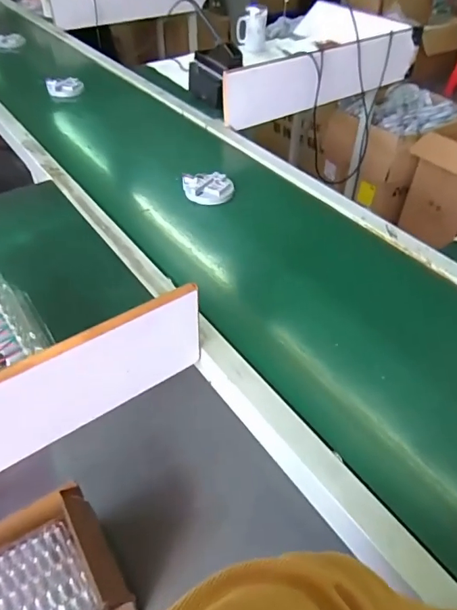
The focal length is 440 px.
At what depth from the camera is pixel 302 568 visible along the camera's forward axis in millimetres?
281

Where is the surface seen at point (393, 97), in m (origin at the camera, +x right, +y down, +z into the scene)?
(0.715, -0.899, 1.917)

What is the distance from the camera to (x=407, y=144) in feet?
5.467

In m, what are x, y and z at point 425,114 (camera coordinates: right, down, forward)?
(0.791, -0.764, 1.779)

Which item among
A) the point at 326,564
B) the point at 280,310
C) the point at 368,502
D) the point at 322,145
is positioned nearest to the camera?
the point at 326,564

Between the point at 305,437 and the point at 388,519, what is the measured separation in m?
0.123

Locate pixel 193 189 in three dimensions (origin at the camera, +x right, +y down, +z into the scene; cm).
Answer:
(-7.5, -24.4, 93.2)

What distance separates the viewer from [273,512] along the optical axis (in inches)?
51.21

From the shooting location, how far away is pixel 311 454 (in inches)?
20.92

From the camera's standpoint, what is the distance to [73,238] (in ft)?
2.799

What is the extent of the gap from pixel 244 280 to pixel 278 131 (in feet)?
4.133

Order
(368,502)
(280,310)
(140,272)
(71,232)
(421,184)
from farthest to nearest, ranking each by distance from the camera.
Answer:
(421,184)
(280,310)
(71,232)
(140,272)
(368,502)

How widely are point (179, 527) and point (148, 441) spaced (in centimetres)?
26.3

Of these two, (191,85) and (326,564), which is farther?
(191,85)

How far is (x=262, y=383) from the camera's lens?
1.957ft

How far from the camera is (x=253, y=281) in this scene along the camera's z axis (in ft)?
4.969

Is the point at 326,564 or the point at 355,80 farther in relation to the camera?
the point at 355,80

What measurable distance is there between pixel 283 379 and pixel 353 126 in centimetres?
109.9

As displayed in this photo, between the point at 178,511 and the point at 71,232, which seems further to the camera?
the point at 178,511

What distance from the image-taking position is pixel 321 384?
1421mm

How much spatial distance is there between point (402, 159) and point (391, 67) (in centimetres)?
38.3

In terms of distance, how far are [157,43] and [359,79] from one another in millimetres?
1673

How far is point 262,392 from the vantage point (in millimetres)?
586
